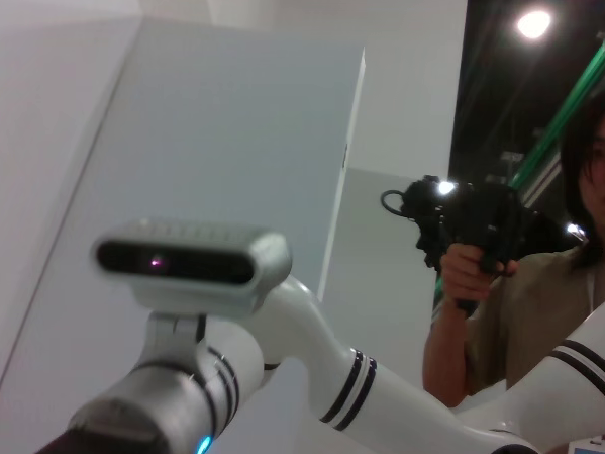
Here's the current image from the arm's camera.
<question>For this image, determine the depth of the spot at pixel (6,187).
A: 139.1 centimeters B: 74.6 centimeters</question>
<answer>B: 74.6 centimeters</answer>
<question>Estimate depth: the spot at pixel (389,18).
A: 133.3 centimeters B: 778.8 centimeters C: 240.1 centimeters D: 432.4 centimeters</question>
<answer>C: 240.1 centimeters</answer>
<question>Estimate the camera's range to the spot at pixel (34,155).
A: 38.8 centimeters B: 79.9 centimeters C: 164.5 centimeters</question>
<answer>B: 79.9 centimeters</answer>
<question>Out of the spot at pixel (116,83) and the spot at pixel (64,401), which one is the farther away?
A: the spot at pixel (116,83) B: the spot at pixel (64,401)</question>
<answer>A: the spot at pixel (116,83)</answer>
<question>What's the distance from my viewpoint to the spot at pixel (206,101)?
A: 35.6 centimeters B: 50.3 centimeters C: 71.0 centimeters D: 100.2 centimeters</question>
<answer>D: 100.2 centimeters</answer>
<question>Depth of the spot at pixel (529,20) from the viewer?
A: 175.5 centimeters B: 255.7 centimeters C: 372.5 centimeters D: 120.4 centimeters</question>
<answer>C: 372.5 centimeters</answer>
